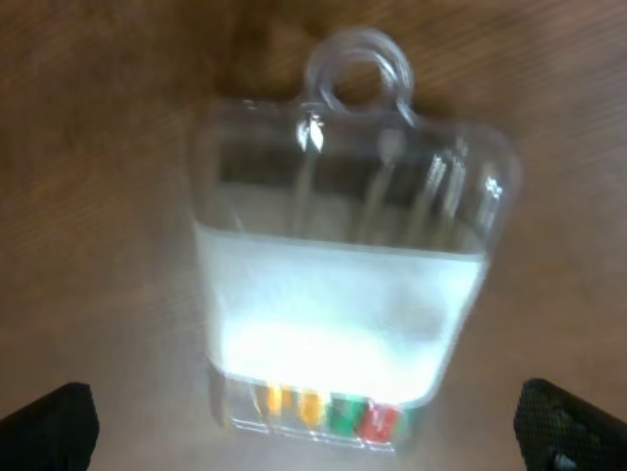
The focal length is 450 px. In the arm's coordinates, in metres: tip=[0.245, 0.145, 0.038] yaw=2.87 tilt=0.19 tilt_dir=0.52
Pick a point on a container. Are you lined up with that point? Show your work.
Container: pixel (352, 197)
Where the gripper would land: (318, 332)
Error right in the picture ~ 0.006 m
Error up in the picture ~ 0.024 m
Picture right, in the arm's axes = (cos(yaw), sin(yaw)) = (cos(2.87), sin(2.87)) = (-0.963, 0.268)
Picture up, in the arm's axes = (-sin(yaw), cos(yaw)) = (-0.268, -0.963)
Move = error right * picture right + error up * picture up = 0.006 * (-0.963, 0.268) + 0.024 * (-0.268, -0.963) = (-0.012, -0.022) m
Goal = tip + move = (0.245, 0.145) + (-0.012, -0.022) = (0.233, 0.123) m
Length of the move = sqrt((-0.012)**2 + (-0.022)**2) = 0.025 m
Lined up (within 0.02 m)? 0.025 >= 0.02, so no
